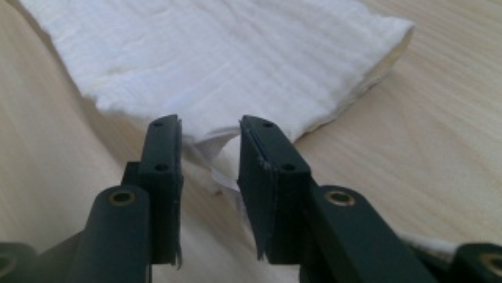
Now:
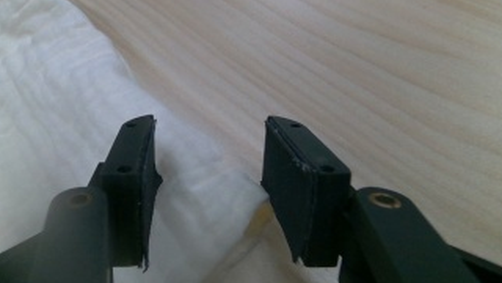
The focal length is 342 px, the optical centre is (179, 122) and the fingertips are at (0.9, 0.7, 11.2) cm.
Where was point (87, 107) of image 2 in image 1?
out of view
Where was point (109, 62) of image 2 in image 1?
out of view
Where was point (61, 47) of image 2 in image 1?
out of view
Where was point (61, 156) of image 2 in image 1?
[242, 17]
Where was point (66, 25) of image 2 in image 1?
out of view
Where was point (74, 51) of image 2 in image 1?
out of view
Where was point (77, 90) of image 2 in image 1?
out of view
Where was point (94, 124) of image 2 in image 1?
out of view
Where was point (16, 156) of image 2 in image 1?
[201, 20]
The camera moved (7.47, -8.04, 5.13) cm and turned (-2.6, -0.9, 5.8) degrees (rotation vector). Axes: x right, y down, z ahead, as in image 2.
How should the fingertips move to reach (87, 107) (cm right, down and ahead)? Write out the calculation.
Match in image 1: out of view, so can't triangulate
Depth by eye ≈ 13.3 cm
Right of the camera = (x - centre x) * depth / focal length = (87 - 179) * 13.3 / 342 = -3.6 cm
Down from the camera = (y - centre y) * depth / focal length = (107 - 122) * 13.3 / 342 = -0.6 cm
From the fingertips = (right, down, depth) - fingertips = (-3.6, -0.6, 13.3) - (0.9, 0.7, 11.2) = (-4.5, -1.3, 2.1) cm
If I closed now, would that point be between the fingertips? no
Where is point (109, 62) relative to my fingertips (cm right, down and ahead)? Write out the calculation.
Match in image 1: out of view, so can't triangulate
Depth by eye ≈ 14.2 cm
Right of the camera = (x - centre x) * depth / focal length = (109 - 179) * 14.2 / 342 = -2.9 cm
Down from the camera = (y - centre y) * depth / focal length = (62 - 122) * 14.2 / 342 = -2.5 cm
From the fingertips = (right, down, depth) - fingertips = (-2.9, -2.5, 14.2) - (0.9, 0.7, 11.2) = (-3.8, -3.2, 3.0) cm
If I closed now, would that point be between the fingertips? no
